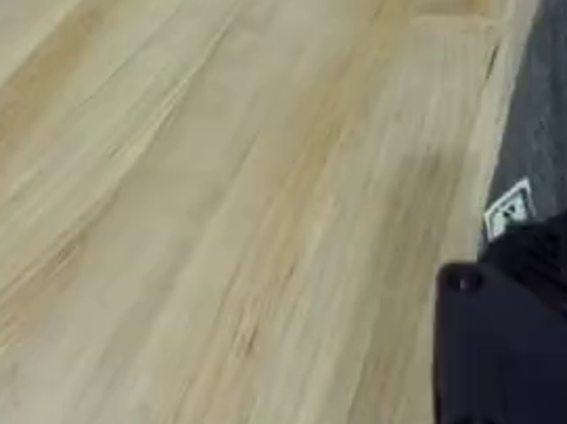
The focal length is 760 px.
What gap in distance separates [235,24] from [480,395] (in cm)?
31.8

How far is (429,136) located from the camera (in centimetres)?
31.8

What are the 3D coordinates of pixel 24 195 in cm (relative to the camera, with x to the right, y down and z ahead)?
(-10.4, -0.7, 33.7)

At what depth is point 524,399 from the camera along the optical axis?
0.109 metres

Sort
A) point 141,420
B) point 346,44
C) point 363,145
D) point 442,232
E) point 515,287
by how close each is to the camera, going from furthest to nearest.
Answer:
point 346,44 > point 363,145 > point 442,232 > point 141,420 > point 515,287

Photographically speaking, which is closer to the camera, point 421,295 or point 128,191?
point 421,295

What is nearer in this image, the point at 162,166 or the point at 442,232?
the point at 442,232

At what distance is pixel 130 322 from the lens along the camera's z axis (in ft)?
0.926

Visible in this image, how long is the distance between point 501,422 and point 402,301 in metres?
0.160

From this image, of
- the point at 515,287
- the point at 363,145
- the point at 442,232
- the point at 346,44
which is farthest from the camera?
the point at 346,44

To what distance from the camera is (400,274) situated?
10.77 inches

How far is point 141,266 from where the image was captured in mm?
299

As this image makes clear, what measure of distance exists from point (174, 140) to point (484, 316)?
0.776ft

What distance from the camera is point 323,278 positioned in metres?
0.279

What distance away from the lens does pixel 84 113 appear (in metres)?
0.368

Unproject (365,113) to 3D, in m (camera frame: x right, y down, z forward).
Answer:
(0.036, -0.044, 0.336)

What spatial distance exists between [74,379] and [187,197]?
3.29 inches

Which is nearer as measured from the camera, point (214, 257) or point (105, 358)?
point (105, 358)

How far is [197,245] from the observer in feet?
0.987

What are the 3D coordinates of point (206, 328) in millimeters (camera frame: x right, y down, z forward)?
(-25, 40, 274)

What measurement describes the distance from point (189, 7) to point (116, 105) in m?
0.081

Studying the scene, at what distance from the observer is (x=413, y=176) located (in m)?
0.304
